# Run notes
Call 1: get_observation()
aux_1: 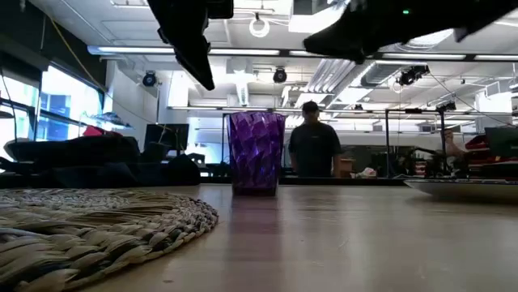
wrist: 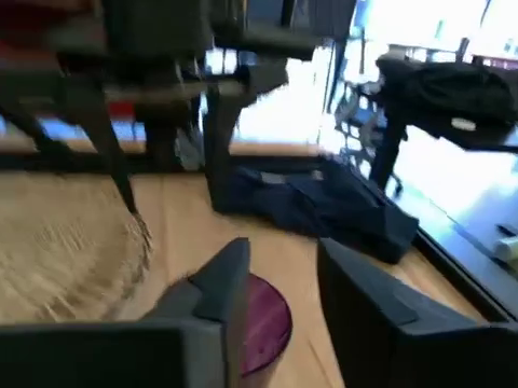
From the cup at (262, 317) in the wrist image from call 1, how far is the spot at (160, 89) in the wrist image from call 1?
16.4 centimetres or so.
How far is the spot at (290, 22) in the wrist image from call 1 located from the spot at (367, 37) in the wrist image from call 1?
It's about 246.6 centimetres.
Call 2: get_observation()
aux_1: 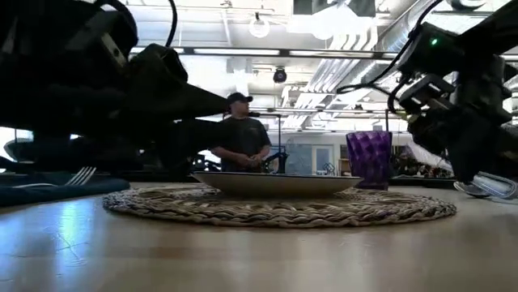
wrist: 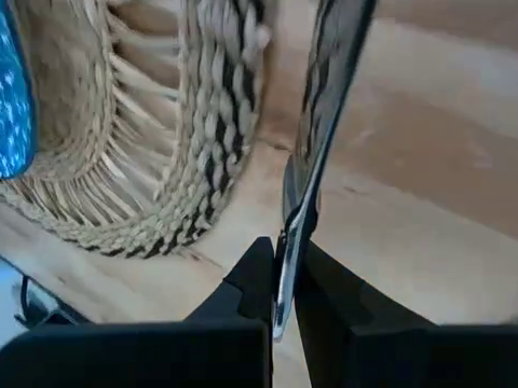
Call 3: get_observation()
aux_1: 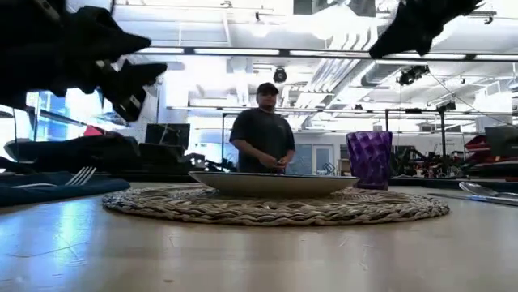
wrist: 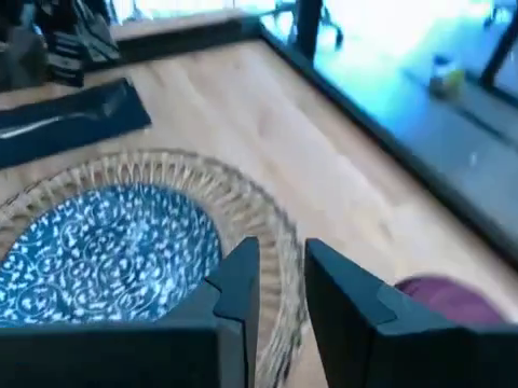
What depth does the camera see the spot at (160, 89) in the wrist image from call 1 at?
23.0 centimetres from the camera.
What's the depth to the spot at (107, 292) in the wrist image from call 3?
Looks like 33.0 centimetres.
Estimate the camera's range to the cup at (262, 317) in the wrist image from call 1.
About 22.4 centimetres from the camera.
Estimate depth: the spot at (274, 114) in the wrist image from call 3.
Approximately 54.3 centimetres.
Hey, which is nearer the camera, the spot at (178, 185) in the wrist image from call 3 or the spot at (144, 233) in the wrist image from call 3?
The spot at (144, 233) in the wrist image from call 3 is nearer.
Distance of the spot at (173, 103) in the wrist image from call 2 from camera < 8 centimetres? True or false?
false
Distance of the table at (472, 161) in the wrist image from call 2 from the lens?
Roughly 8.5 centimetres from the viewpoint.
